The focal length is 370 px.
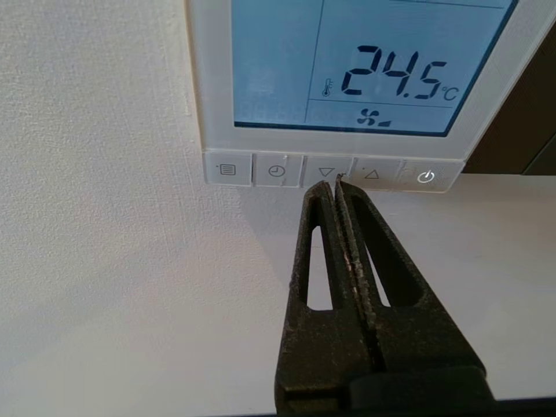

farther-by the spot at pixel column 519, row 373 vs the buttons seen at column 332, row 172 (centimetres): 21.9
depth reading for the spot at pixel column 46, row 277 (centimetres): 18.7
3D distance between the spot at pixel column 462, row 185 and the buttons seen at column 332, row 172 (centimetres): 7.2
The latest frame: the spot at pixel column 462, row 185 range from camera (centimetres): 15.6
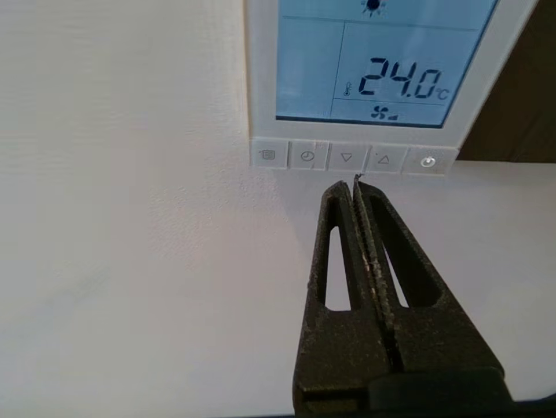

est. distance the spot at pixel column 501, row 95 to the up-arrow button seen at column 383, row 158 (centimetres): 4.6
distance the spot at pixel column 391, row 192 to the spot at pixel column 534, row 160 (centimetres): 6.1
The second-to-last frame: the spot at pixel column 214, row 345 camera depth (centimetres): 25.6
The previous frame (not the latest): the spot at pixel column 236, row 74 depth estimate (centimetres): 9.1
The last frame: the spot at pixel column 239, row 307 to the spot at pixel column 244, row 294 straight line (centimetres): 1.7
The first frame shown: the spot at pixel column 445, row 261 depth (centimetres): 19.7
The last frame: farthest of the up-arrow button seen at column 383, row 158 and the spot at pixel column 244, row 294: spot at pixel column 244, row 294
